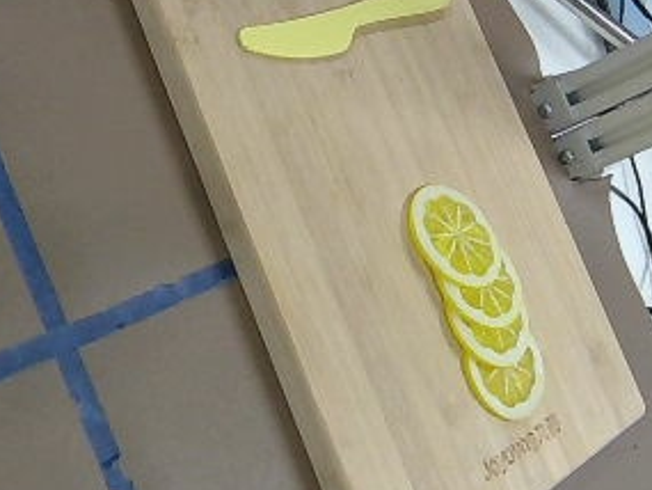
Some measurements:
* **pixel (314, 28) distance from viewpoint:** 52.8 cm
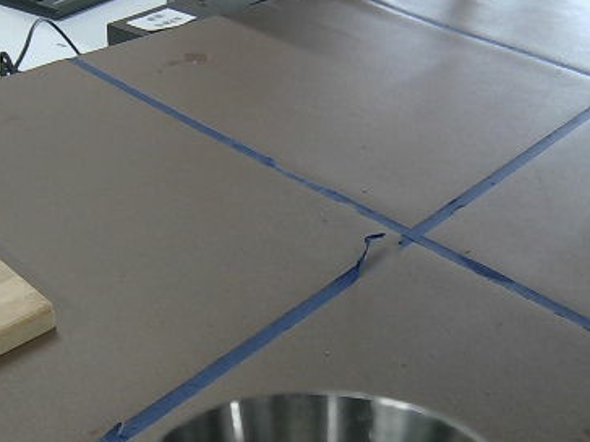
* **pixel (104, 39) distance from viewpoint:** 106.1 cm
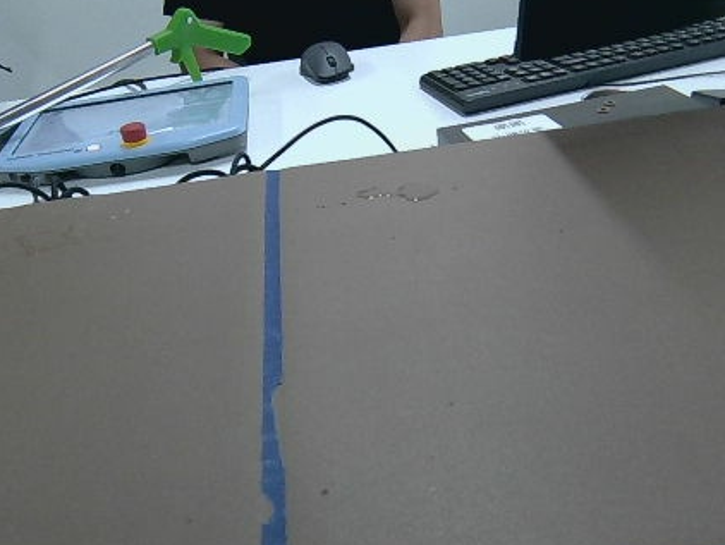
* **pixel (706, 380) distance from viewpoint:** 35.3 cm
